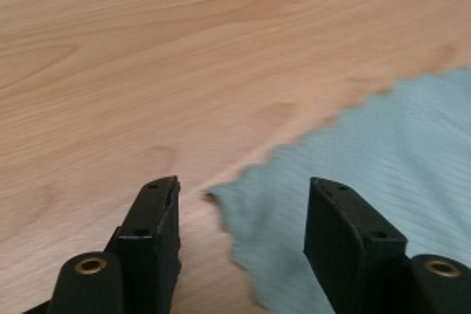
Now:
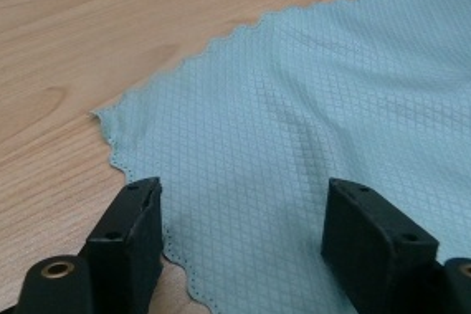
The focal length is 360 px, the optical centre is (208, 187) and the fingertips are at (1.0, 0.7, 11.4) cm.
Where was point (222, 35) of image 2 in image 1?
[350, 104]
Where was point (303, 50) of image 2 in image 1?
[437, 133]
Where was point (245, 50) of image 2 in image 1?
[376, 127]
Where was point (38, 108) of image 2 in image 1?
[145, 172]
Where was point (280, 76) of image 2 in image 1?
[411, 163]
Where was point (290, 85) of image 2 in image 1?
[421, 174]
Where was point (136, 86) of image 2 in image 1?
[254, 159]
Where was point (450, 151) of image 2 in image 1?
out of view
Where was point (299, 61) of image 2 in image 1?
[434, 148]
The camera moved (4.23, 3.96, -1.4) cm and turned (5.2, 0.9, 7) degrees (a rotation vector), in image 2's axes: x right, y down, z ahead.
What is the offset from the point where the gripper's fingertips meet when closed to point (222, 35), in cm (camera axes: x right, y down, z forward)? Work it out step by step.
Same point in image 1: (350, 104)
Lens distortion: small
With the camera's turn undone = (350, 104) rotated by (-5.2, -0.9, -7) degrees = (332, 122)
Disparity in x = 332 - 222 = 110 px
Pixels from centre = 332 - 208 = 124 px
Depth = (focal length × move right - pixels from centre × move ahead) / disparity = (360 × 4.23 - 124 × (-1.4)) / 110 = (1522.8 - (-173.6)) / 110 = 1696.4 / 110 = 15.4 cm
Right of the camera = (x - centre x) × depth / focal length = (222 - 208) × 15.4 / 360 = 0.6 cm
Down from the camera = (y - centre y) × depth / focal length = (35 - 187) × 15.4 / 360 = -6.5 cm
Offset = (right, down, depth) - fingertips = (0.6, -6.5, 15.4) - (1.0, 0.7, 11.4) = (-0.4, -7.2, 4.0) cm
Between the fingers? no
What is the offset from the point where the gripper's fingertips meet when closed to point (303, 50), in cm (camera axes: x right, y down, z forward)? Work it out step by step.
Same point in image 1: (437, 133)
Lens distortion: small
With the camera's turn undone = (437, 133) rotated by (-5.2, -0.9, -7) degrees = (420, 140)
Disparity in x = 420 - 303 = 117 px
Pixels from centre = 420 - 208 = 212 px
Depth = (focal length × move right - pixels from centre × move ahead) / disparity = (360 × 4.23 - 212 × (-1.4)) / 117 = (1522.8 - (-296.8)) / 117 = 1819.6 / 117 = 15.6 cm
Right of the camera = (x - centre x) × depth / focal length = (303 - 208) × 15.6 / 360 = 4.1 cm
Down from the camera = (y - centre y) × depth / focal length = (50 - 187) × 15.6 / 360 = -5.9 cm
Offset = (right, down, depth) - fingertips = (4.1, -5.9, 15.6) - (1.0, 0.7, 11.4) = (3.1, -6.6, 4.2) cm
Between the fingers? no
